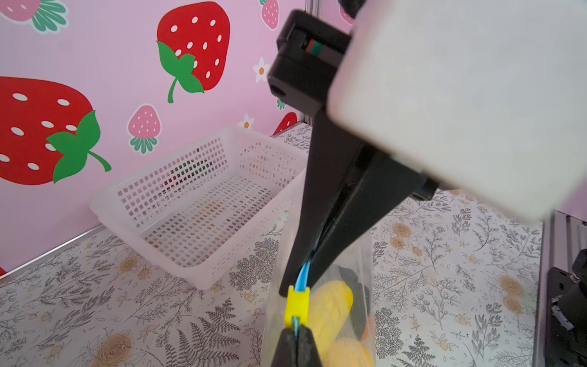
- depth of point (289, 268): 11.9 cm
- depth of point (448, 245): 53.8 cm
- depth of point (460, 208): 62.8 cm
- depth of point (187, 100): 62.4 cm
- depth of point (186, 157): 59.3 cm
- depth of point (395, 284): 46.4 cm
